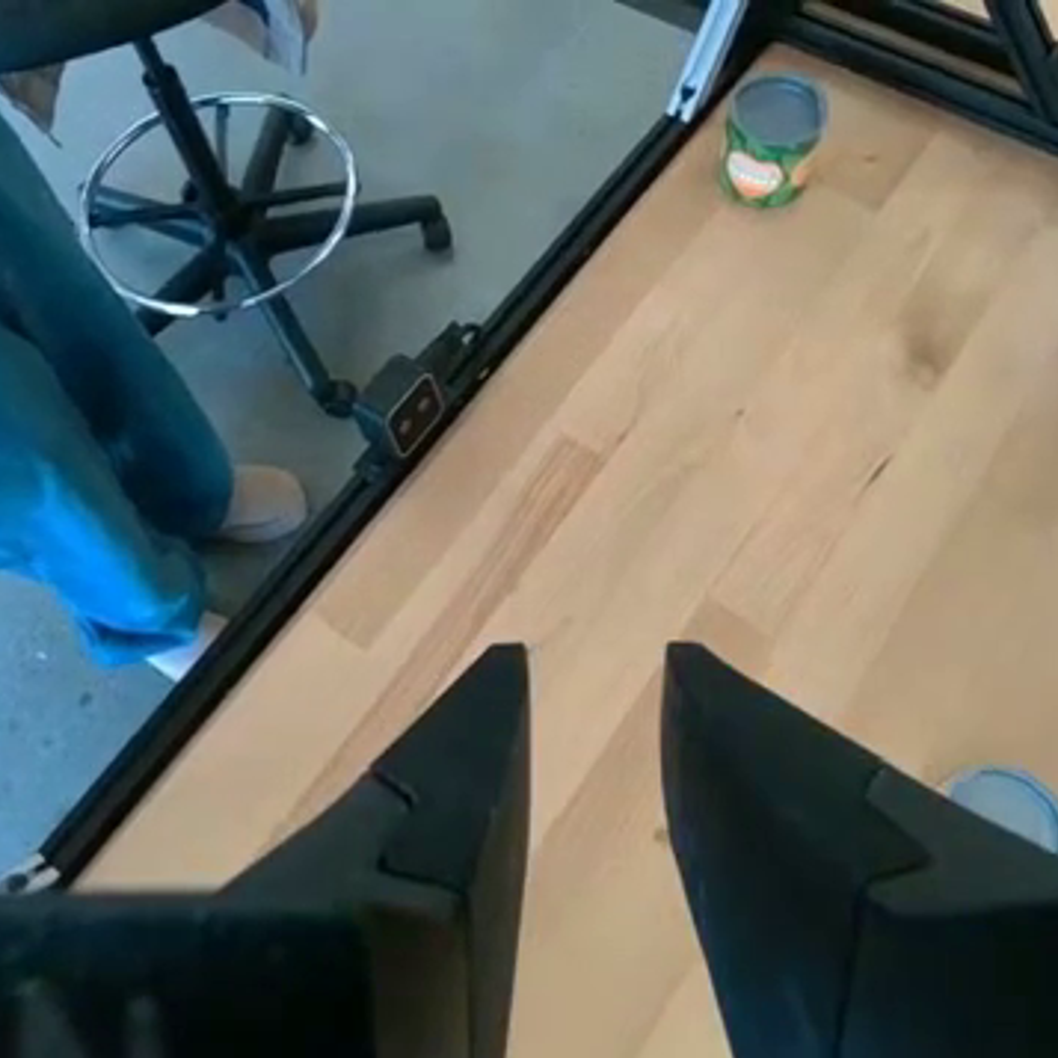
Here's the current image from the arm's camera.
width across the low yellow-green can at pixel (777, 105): 5.7 centimetres
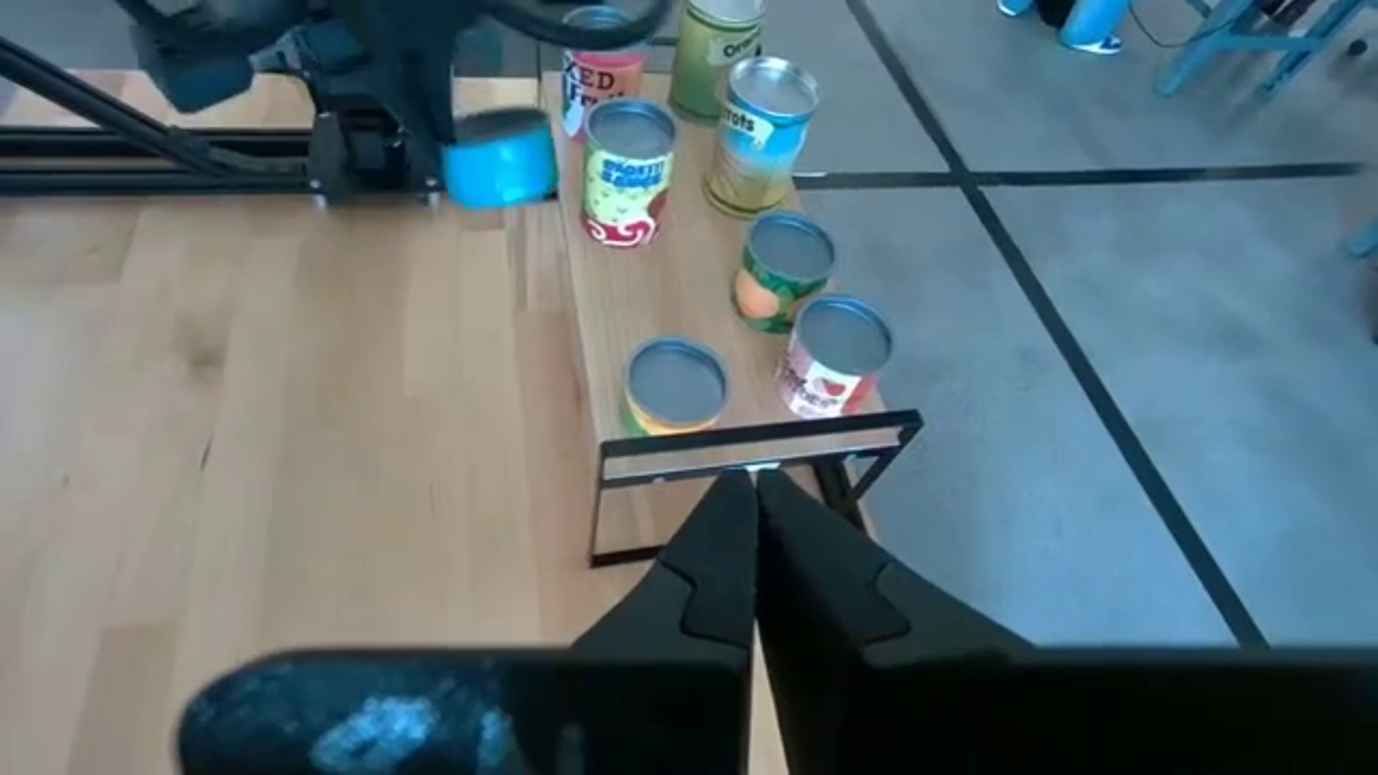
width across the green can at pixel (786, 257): 5.7 centimetres
